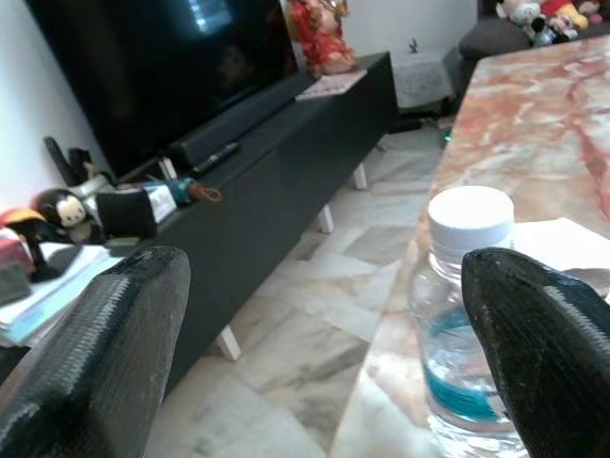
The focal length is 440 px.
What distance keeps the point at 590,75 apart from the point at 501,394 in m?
0.68

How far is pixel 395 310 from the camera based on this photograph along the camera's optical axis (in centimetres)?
30.7

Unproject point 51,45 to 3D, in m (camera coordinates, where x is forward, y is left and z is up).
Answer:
(0.926, 0.556, 0.403)

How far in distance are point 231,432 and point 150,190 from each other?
646 mm

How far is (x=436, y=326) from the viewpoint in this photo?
0.17 metres

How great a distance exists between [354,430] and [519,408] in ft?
0.59

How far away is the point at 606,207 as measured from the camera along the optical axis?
34.6 cm

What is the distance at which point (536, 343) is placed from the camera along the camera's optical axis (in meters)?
0.07

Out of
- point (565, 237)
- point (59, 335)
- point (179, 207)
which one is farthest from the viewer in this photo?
point (179, 207)

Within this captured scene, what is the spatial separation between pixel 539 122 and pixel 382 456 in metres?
0.45

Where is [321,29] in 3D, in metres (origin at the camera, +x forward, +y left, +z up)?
(1.680, -0.064, 0.781)

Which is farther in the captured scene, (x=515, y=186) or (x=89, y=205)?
(x=89, y=205)

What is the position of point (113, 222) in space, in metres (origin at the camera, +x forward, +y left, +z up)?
(0.918, 0.414, 0.014)

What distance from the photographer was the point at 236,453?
3.426 feet

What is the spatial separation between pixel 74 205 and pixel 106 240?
16.5 cm

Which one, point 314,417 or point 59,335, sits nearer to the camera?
point 59,335

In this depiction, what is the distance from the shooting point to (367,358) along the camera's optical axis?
27.9 centimetres

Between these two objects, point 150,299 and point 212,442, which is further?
point 212,442

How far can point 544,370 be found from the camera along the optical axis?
7.0cm

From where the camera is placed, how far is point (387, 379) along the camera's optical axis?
0.26 meters

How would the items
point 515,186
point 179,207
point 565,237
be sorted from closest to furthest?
point 565,237, point 515,186, point 179,207

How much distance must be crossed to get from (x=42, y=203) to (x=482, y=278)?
3.708 ft

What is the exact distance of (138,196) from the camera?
2.884 ft
